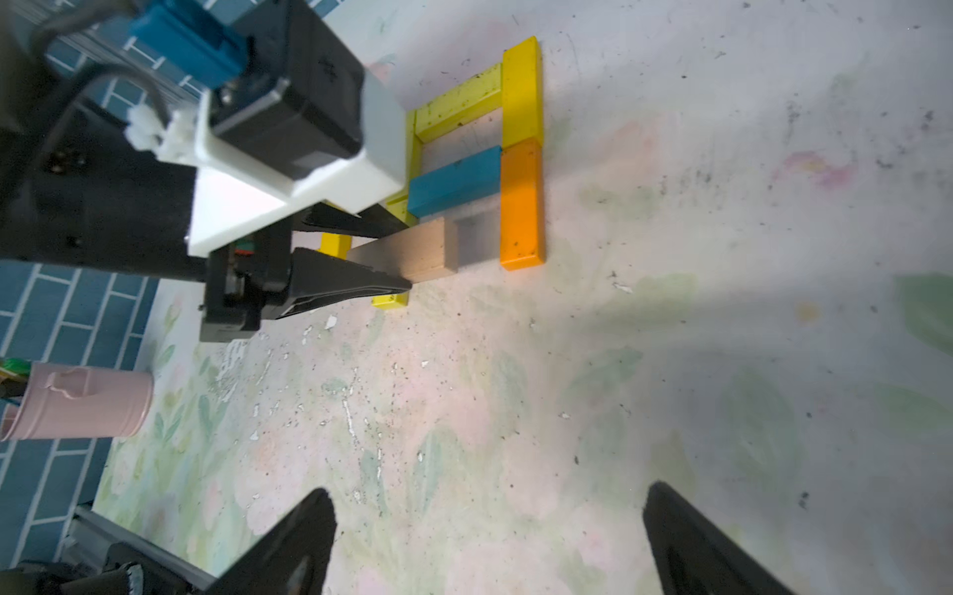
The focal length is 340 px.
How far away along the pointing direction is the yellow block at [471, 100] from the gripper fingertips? Around 27cm
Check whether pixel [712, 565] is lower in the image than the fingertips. Yes
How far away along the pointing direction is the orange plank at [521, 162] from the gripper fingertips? Around 20cm
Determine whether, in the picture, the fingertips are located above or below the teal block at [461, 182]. Below
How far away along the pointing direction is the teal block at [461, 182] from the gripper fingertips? Around 22cm
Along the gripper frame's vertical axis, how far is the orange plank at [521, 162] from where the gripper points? Up 7cm
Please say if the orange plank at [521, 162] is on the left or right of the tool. Right
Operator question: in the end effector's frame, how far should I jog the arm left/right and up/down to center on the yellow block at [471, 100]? Left 1cm; up 11cm
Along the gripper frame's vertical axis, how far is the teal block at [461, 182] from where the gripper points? Up 5cm
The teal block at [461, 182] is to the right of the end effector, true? No
